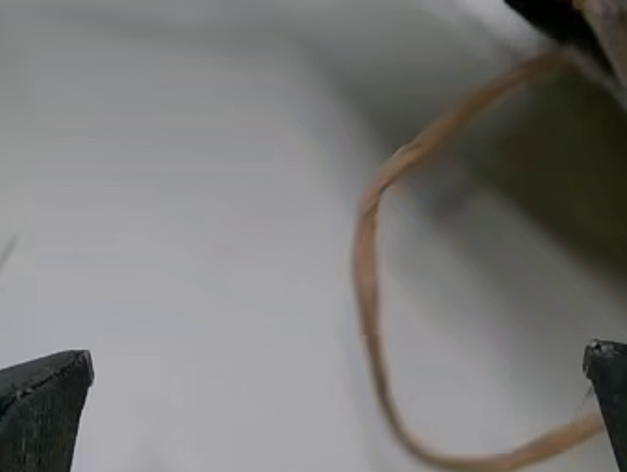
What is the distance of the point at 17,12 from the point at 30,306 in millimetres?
115

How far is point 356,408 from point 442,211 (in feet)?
0.209

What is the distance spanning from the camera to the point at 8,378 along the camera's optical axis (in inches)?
3.30

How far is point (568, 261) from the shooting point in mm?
190

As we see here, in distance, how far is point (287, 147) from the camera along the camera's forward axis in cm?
20.6

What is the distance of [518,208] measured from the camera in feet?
0.657

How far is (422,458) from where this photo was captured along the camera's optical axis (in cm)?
15.2

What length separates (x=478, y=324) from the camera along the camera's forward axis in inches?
6.88

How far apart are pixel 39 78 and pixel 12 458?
168 millimetres

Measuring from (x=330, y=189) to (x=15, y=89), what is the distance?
9.8 centimetres

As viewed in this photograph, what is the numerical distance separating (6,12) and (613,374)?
214 millimetres

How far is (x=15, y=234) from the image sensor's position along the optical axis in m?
0.180

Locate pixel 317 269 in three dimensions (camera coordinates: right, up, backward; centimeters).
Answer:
(0.1, -0.9, -18.0)

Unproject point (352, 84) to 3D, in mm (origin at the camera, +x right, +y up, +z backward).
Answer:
(11, 45, -223)

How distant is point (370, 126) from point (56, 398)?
0.471 feet

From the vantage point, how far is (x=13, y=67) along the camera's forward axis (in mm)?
218

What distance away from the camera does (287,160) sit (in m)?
0.203

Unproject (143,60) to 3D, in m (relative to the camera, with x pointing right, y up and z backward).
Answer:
(-0.052, 0.053, -0.224)
